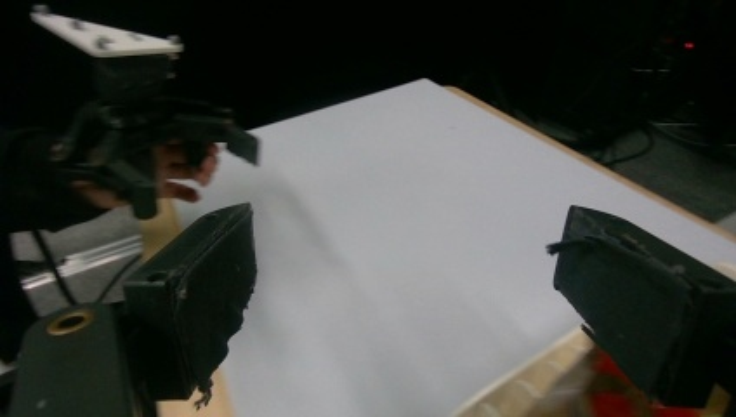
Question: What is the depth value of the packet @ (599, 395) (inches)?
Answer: 9.1

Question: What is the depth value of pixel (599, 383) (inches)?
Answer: 9.3

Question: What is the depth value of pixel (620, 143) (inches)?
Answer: 66.5

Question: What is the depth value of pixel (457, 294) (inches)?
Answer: 14.2

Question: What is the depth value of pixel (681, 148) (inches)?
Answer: 64.3

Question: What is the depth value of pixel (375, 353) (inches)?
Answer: 12.6

